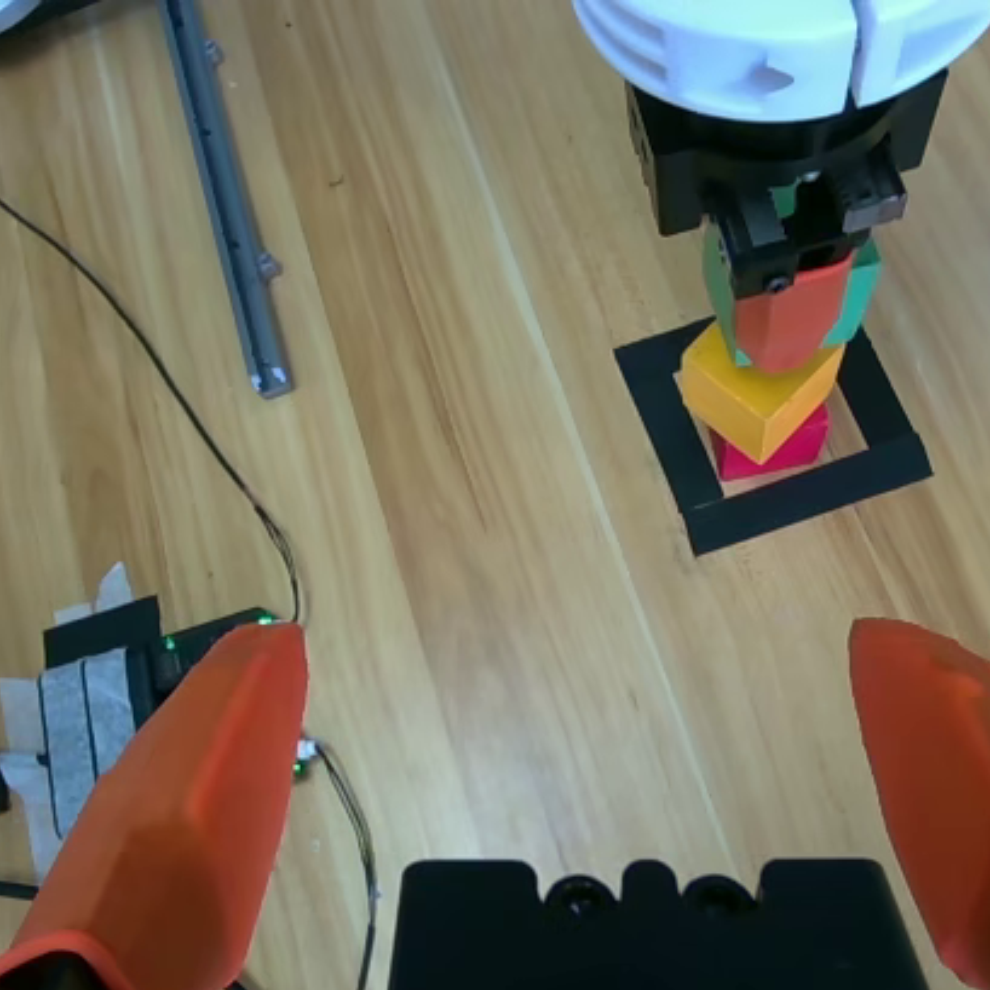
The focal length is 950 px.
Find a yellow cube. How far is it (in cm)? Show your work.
Location: (749, 405)
Edge pixels: (681, 383), (817, 407)
Size in pixels = √((817 - 681)² + (407 - 383)²) = 138 px
Actual size ≈ 5.0 cm
Distance = focal length · actual size / size in pixels = 950 · 5.0 / 138 = 34.4 cm
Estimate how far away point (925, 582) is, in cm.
37.4
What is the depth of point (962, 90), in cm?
42.4
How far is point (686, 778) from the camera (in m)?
0.370
